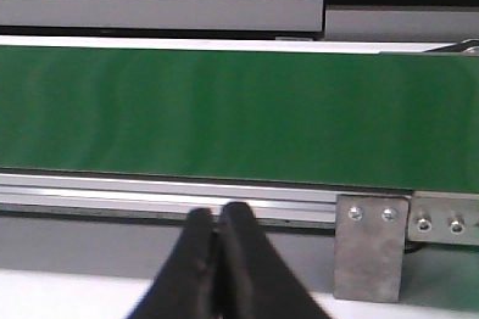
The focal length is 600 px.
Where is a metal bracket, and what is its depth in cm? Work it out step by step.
Pixel: (369, 222)
Edge pixels: (336, 246), (404, 249)
Size in the image = √((404 - 336)² + (249 - 246)²) = 68 px
True size ≈ 3.3 cm
Distance = focal length · true size / size in the image = 600 · 3.3 / 68 = 29.1 cm
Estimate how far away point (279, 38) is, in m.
0.62
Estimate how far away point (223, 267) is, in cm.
8.9
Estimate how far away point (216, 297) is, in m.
0.08
